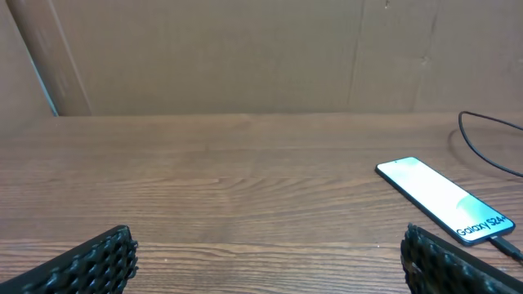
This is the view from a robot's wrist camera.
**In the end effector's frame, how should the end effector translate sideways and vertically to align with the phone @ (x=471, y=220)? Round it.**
0.25 meters to the right; 0.14 meters down

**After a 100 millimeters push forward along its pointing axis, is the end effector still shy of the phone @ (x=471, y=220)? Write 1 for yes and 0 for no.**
1

